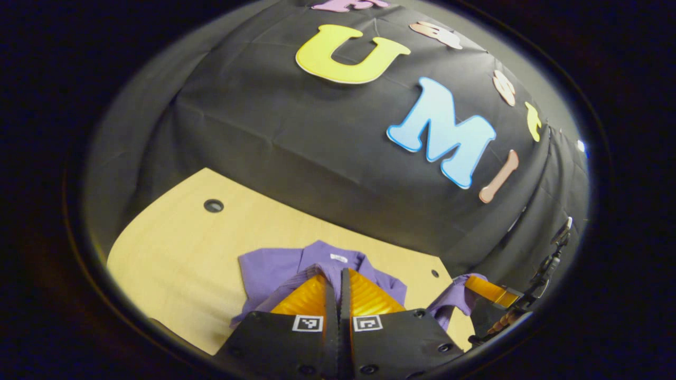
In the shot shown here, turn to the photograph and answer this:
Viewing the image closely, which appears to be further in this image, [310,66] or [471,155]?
[471,155]

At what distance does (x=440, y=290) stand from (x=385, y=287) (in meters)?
0.345

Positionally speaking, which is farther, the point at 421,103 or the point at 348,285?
the point at 421,103

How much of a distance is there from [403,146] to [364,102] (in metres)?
0.197

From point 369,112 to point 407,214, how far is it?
42.6 centimetres

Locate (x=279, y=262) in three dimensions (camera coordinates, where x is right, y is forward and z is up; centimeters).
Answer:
(-13.8, 35.0, -18.2)

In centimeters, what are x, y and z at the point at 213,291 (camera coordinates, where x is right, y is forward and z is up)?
(-23.8, 20.1, -21.3)

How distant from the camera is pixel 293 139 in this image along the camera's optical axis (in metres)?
0.485

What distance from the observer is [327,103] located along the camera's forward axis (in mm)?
442

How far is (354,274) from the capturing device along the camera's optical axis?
4.70 inches

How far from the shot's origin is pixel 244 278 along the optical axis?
257 millimetres

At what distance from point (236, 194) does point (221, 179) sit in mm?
107

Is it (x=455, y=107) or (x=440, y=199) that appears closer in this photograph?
(x=455, y=107)

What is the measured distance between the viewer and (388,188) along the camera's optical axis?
540 mm

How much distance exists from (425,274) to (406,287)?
22.5 centimetres

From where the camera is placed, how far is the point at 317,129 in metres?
0.473

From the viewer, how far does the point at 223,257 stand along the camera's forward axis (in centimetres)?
28.4

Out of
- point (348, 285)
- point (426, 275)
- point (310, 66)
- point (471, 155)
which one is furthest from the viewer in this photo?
point (426, 275)

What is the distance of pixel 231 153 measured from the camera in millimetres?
498

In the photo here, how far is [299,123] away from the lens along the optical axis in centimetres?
46.6

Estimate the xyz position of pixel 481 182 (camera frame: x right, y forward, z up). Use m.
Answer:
(0.596, 0.514, 0.052)

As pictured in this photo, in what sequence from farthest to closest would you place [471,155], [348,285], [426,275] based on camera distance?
[426,275], [471,155], [348,285]

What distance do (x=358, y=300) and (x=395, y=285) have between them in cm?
44.9
